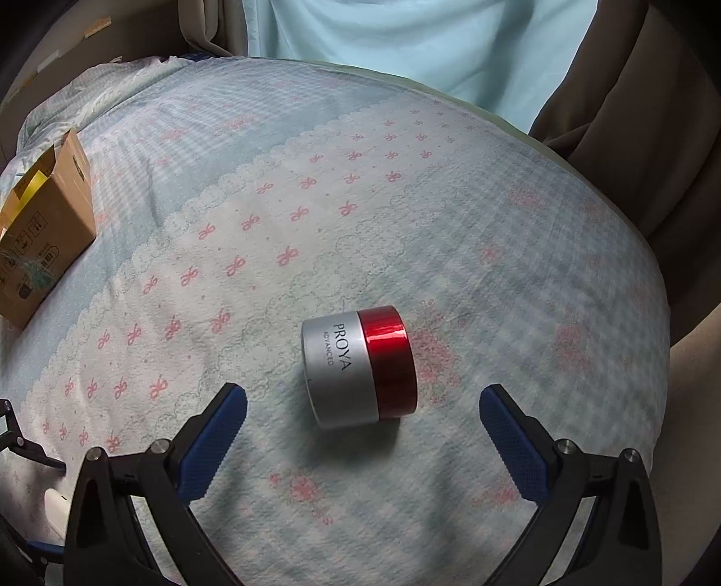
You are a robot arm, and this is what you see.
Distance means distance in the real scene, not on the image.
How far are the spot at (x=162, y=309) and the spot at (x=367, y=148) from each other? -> approx. 23.1 cm
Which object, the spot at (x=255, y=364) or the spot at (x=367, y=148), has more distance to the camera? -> the spot at (x=367, y=148)
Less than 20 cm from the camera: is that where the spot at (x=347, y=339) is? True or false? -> true
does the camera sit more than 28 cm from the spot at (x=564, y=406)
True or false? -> false
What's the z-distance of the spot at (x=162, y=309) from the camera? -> approx. 15.4 cm
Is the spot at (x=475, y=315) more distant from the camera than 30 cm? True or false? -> false
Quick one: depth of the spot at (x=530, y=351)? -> approx. 15.2 cm
